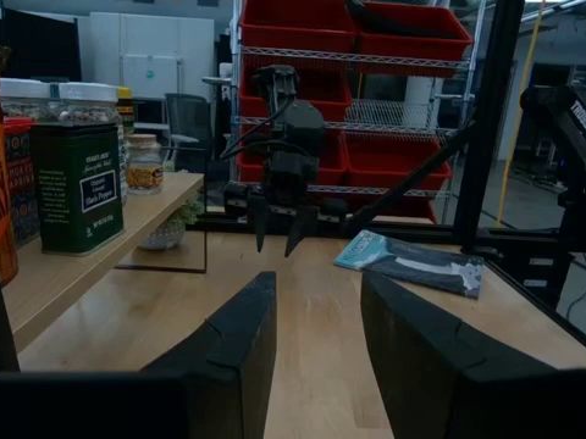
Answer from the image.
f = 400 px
What forward advance puts the fingertips level with the jar located at 144,168? In cm, please. Answer in a sentence.
Measured along the approach axis, the fingertips are short of the jar located at 144,168 by 30.2 cm.
Is the jar located at 144,168 to your left, gripper-wise? Yes or no?
yes
